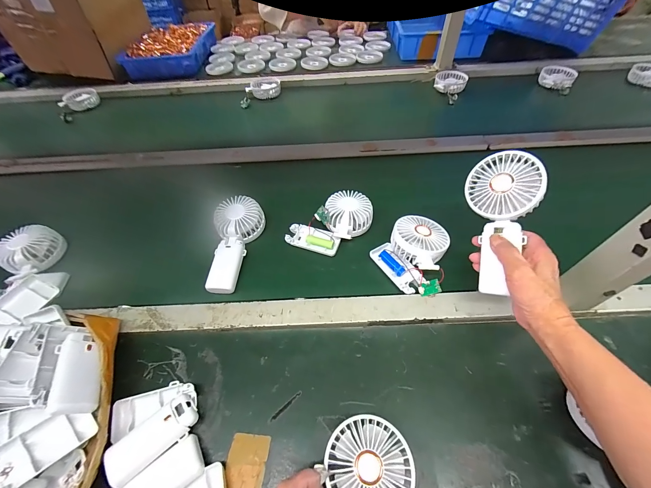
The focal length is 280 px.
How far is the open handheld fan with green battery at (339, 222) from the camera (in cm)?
50.2
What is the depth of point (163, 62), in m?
0.934
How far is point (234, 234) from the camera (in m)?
0.464
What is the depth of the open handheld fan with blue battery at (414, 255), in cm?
44.9
